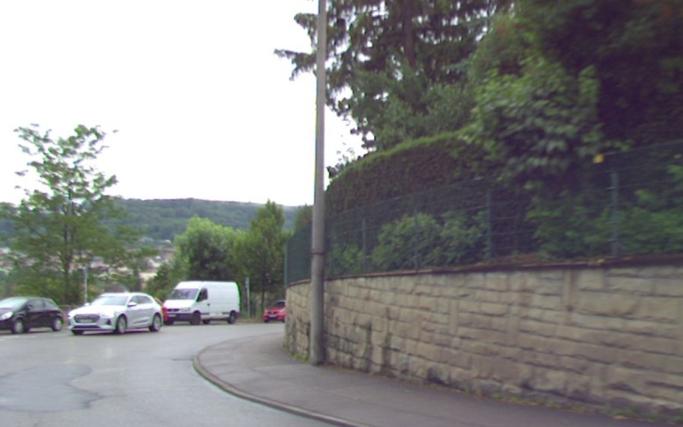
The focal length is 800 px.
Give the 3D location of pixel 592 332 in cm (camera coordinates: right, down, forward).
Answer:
(306, 140, 939)

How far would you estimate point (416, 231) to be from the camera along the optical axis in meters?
13.6

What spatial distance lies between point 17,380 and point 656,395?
1073cm

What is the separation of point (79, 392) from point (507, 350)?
22.0 feet

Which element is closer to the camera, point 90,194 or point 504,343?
point 504,343

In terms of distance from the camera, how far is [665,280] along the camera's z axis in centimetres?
860

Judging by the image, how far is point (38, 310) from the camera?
115 ft

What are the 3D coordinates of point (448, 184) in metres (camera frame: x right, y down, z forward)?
(1.84, -0.49, 13.57)

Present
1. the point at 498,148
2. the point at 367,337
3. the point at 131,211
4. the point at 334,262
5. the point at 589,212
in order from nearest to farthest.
the point at 589,212
the point at 498,148
the point at 367,337
the point at 334,262
the point at 131,211

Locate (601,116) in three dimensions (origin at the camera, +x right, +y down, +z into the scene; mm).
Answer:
(3188, -1164, 9603)

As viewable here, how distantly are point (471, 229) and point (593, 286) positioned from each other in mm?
3242

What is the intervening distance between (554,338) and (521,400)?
901 mm

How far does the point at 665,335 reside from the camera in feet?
27.9

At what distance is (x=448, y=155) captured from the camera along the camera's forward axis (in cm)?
1358

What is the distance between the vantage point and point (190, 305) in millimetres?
44887

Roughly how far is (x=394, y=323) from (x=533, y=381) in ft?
12.6

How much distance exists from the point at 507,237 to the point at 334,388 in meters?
3.50

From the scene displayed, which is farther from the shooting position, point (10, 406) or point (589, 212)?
point (10, 406)

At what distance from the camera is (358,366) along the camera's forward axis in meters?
15.0

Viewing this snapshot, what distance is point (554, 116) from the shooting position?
9.51 m

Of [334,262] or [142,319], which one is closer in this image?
[334,262]

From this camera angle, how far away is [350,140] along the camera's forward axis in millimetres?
23913

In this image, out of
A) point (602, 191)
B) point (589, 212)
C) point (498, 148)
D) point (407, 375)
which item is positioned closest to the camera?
point (589, 212)
